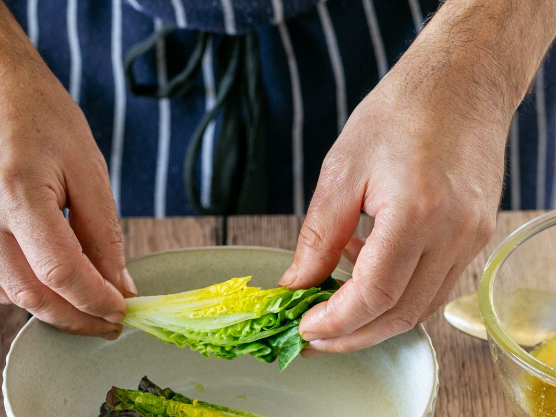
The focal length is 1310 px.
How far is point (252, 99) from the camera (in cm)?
83.8
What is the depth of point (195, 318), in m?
0.65
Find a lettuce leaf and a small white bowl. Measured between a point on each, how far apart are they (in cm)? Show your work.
Lettuce leaf: pixel (230, 319), depth ≈ 64.6 cm
Small white bowl: pixel (247, 384), depth ≈ 67.9 cm
Gap in the image plane ≈ 3.6 cm
Depth gap = 67.9 - 64.6 = 3.3 cm
Total distance = sqrt(gap in the image plane^2 + depth gap^2) = sqrt(3.6^2 + 3.3^2) = 4.9 cm
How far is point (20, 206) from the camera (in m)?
0.61
